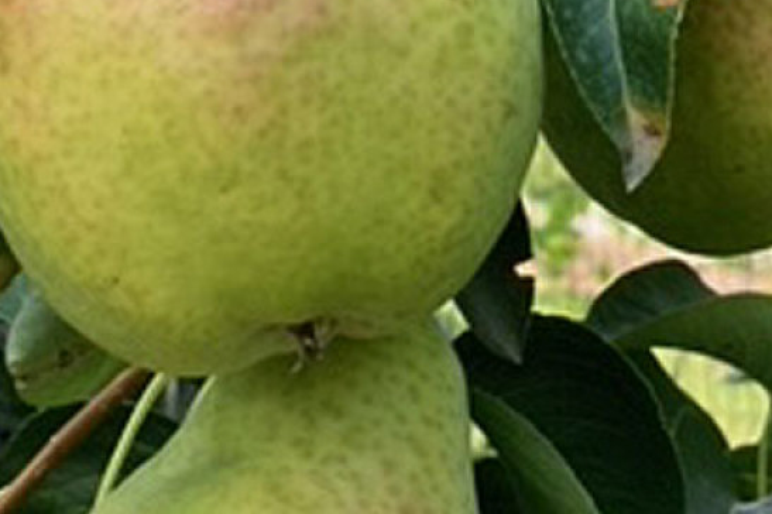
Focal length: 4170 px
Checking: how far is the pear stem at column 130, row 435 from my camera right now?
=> The pear stem at column 130, row 435 sits about 0.61 m away.
